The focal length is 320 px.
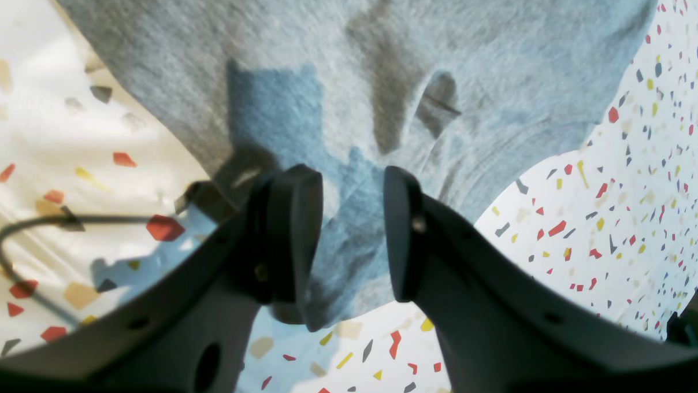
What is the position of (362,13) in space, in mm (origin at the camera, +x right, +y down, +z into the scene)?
(7, -92, 158)

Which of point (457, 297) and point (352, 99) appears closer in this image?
point (457, 297)

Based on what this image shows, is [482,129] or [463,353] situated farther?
[482,129]

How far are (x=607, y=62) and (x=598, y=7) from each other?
0.045 metres

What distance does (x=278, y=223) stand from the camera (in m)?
0.082

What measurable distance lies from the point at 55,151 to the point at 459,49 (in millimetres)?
206

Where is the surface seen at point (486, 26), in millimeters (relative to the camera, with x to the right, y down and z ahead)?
(85, -106, 198)

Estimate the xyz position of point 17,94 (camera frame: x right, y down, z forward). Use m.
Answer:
(-0.120, -0.037, 0.110)

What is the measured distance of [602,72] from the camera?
0.850 feet

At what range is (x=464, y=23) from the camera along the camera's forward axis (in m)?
0.190

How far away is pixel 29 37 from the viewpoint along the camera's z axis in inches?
4.27

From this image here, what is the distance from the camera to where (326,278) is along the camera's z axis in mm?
174

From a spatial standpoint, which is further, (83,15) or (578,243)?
(578,243)

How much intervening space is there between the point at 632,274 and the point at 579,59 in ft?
0.825

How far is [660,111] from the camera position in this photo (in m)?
0.308

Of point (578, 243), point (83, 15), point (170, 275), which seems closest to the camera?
point (170, 275)

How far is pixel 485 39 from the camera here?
19.9 cm

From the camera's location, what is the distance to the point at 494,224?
0.784 ft

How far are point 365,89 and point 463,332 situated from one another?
13.1 cm

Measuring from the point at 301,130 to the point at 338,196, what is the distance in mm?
41

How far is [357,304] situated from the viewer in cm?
19.1

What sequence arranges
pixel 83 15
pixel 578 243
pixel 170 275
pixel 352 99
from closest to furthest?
pixel 170 275 < pixel 83 15 < pixel 352 99 < pixel 578 243

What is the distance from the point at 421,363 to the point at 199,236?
0.175m
